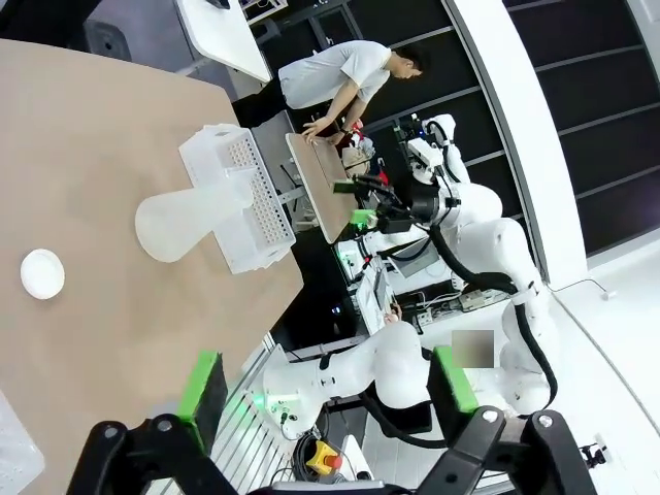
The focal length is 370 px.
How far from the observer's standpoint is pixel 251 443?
2.498 ft

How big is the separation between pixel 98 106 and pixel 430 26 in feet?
15.33

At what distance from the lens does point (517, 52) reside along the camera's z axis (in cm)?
349.1

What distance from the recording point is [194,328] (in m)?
0.54

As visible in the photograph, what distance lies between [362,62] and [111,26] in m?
1.20

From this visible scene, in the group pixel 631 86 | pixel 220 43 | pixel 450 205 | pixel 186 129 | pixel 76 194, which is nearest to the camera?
pixel 76 194

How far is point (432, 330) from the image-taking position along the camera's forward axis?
14.427 feet

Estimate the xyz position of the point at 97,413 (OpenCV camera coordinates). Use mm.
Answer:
(-251, 172, 326)

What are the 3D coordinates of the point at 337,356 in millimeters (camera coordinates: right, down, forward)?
(21, 241, 862)

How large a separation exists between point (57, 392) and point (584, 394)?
316.8 centimetres

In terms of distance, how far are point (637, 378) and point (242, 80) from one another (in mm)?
4528

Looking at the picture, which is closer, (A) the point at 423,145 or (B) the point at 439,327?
(A) the point at 423,145

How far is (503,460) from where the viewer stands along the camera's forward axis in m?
0.10

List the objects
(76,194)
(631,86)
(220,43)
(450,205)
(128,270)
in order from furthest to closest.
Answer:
(631,86) > (220,43) > (450,205) > (128,270) > (76,194)

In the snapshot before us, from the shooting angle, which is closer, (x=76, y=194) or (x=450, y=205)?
(x=76, y=194)

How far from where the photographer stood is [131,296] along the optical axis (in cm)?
44.1

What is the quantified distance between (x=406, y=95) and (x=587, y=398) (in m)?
3.75

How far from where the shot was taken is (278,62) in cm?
445.8

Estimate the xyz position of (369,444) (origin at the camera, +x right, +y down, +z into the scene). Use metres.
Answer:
(0.360, 1.680, 2.995)

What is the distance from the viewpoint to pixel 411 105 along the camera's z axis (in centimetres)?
420.7

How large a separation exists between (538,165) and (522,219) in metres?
0.76

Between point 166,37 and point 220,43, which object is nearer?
point 220,43

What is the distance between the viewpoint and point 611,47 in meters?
3.15
